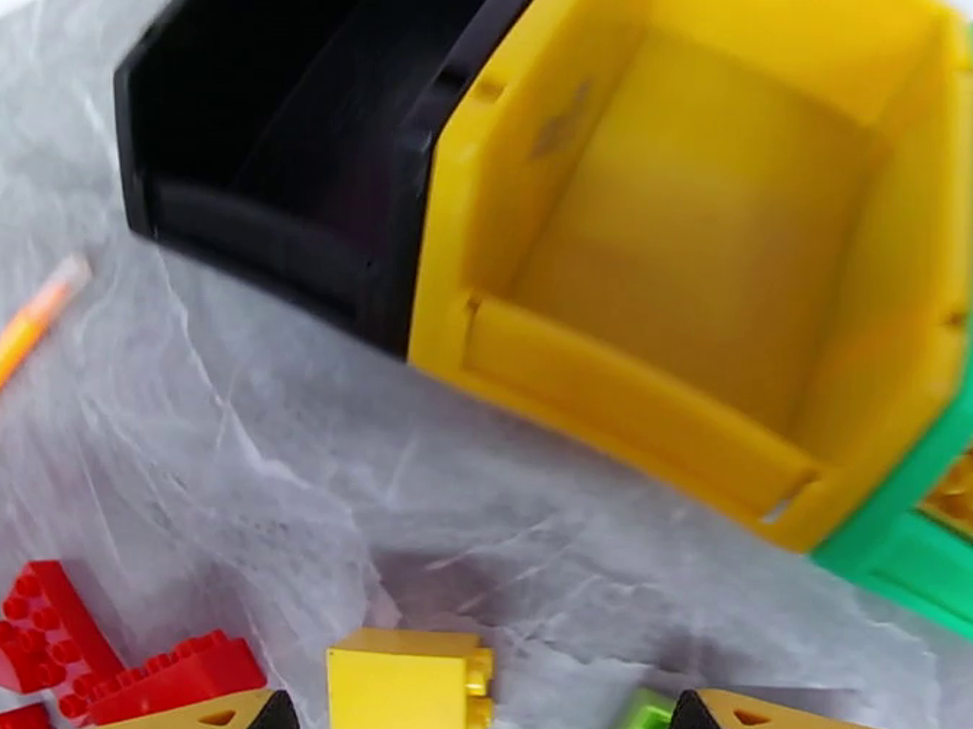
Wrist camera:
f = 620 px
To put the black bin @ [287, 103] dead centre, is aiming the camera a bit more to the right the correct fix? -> no
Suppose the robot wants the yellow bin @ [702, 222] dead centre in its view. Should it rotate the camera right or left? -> right
